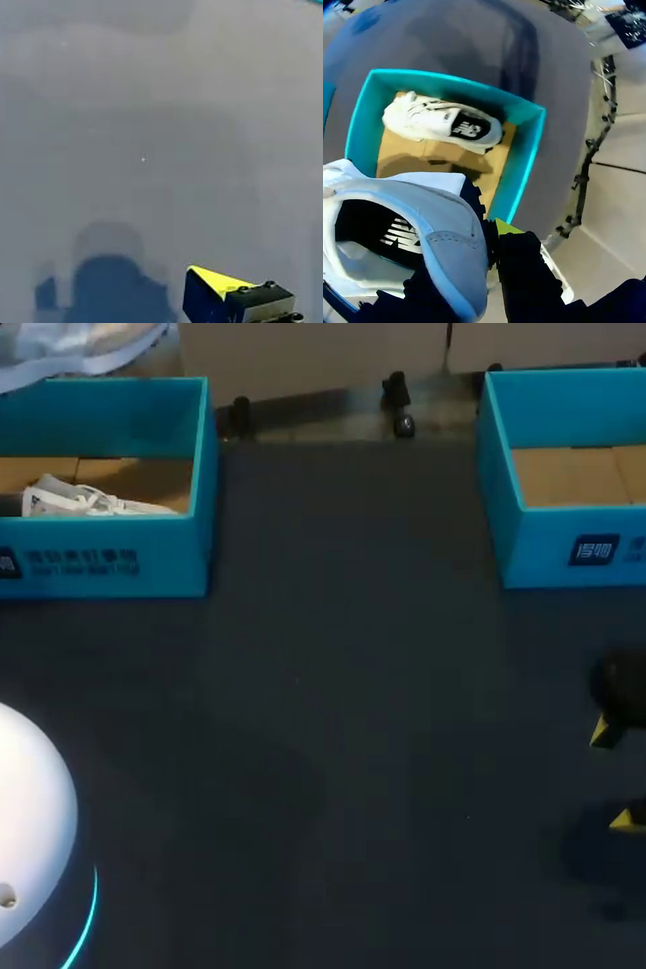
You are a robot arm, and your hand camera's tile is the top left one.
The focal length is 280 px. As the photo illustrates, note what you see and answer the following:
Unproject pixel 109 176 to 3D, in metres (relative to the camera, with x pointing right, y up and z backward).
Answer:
(-0.052, -0.015, -0.275)

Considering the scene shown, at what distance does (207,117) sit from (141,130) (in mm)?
78

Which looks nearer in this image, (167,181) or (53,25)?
(167,181)

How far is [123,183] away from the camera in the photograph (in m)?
0.276

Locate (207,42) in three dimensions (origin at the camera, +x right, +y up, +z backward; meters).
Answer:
(0.069, 0.159, -0.350)

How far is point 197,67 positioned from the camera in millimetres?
334

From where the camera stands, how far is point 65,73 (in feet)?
0.995

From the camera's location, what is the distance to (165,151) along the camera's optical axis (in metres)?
0.293

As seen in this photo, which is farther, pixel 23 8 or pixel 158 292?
pixel 23 8

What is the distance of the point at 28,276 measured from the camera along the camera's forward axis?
0.759 ft

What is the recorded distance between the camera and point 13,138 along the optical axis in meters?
0.270

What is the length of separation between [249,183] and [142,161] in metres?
0.121

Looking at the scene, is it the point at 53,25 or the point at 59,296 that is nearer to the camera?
the point at 59,296

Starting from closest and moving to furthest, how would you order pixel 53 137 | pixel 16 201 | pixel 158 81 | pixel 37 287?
pixel 37 287, pixel 16 201, pixel 53 137, pixel 158 81

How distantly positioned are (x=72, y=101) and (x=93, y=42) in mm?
92

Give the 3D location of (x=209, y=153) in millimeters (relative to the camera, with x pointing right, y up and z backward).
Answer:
(53, 9, -301)

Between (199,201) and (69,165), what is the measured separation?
0.139 meters

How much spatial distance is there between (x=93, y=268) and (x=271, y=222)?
0.196m

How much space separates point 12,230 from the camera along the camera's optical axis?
24.2 cm

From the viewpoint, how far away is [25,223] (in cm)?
24.6

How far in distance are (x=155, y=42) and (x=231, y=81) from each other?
10.9 cm

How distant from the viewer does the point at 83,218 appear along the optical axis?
25.8cm

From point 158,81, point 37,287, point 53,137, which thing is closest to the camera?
point 37,287
